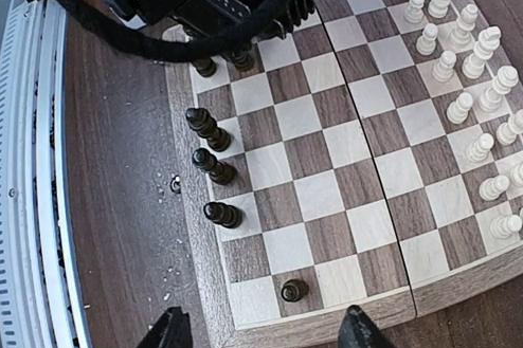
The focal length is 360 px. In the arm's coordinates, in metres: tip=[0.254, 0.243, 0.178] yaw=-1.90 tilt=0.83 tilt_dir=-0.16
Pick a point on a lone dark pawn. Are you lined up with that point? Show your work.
Lone dark pawn: pixel (293, 289)
Where the gripper would land if lowered straight down: (301, 297)
Error right in the picture: about -0.004 m
Error up in the picture: about 0.006 m
Picture right, in the arm's axes = (cos(yaw), sin(yaw)) = (cos(-1.90), sin(-1.90)) = (-0.323, -0.946)
Picture up, in the arm's axes = (-sin(yaw), cos(yaw)) = (0.946, -0.323)
Move = error right * picture right + error up * picture up = -0.004 * (-0.323, -0.946) + 0.006 * (0.946, -0.323) = (0.007, 0.002) m
Goal = tip + move = (0.254, 0.243) + (0.007, 0.002) = (0.261, 0.245) m
Distance to move = sqrt(0.007^2 + 0.002^2) = 0.007 m
Lined up (within 0.02 m)? 0.007 < 0.02, so yes
